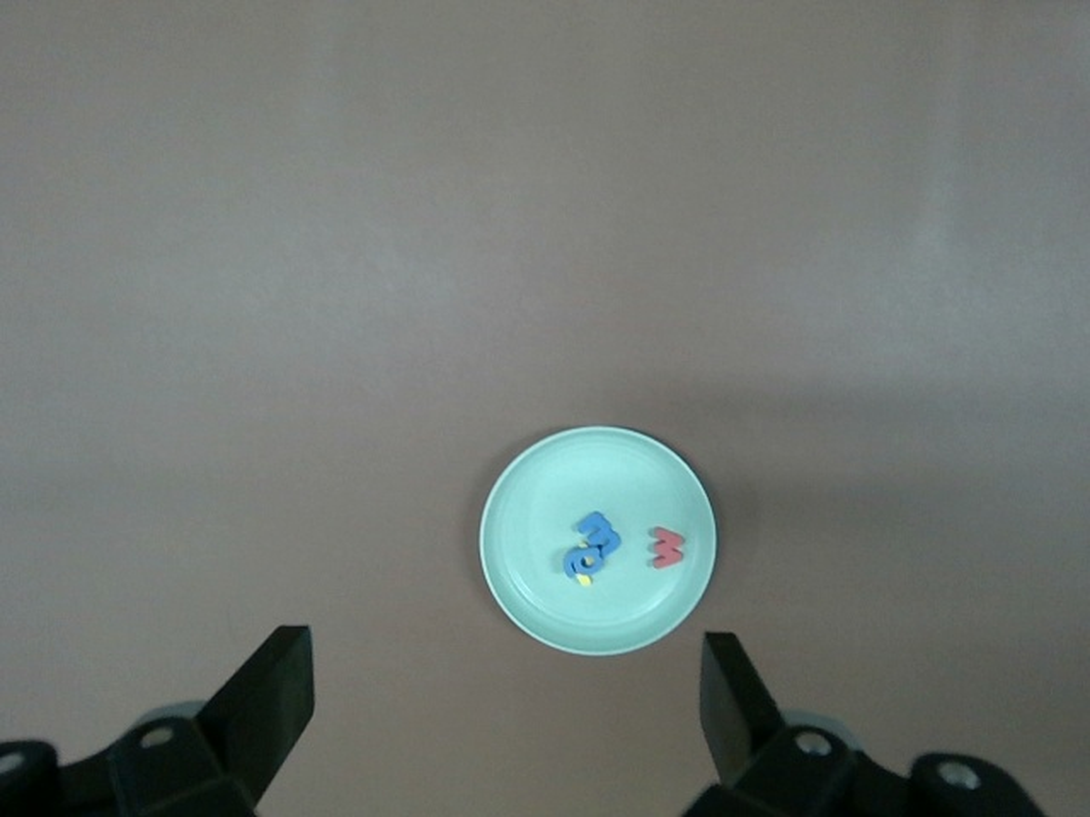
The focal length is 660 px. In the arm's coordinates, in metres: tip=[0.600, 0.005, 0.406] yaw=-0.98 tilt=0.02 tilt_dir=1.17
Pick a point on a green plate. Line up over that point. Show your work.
Green plate: at (545, 504)
Going straight down, the gripper lands at: (543, 453)
Error right in the picture: about 0.001 m
Error up in the picture: about -0.047 m
Picture right, in the arm's axes = (cos(yaw), sin(yaw)) = (cos(-0.98), sin(-0.98)) = (0.557, -0.830)
Picture up, in the arm's axes = (-sin(yaw), cos(yaw)) = (0.830, 0.557)
Move = error right * picture right + error up * picture up = 0.001 * (0.557, -0.830) + (-0.047) * (0.830, 0.557) = (-0.038, -0.027) m
Target = tip + move = (0.600, 0.005) + (-0.038, -0.027) = (0.562, -0.022) m
Length of the move = sqrt((-0.038)^2 + (-0.027)^2) = 0.047 m
Already lined up (within 0.02 m)? 0.047 >= 0.02, so no
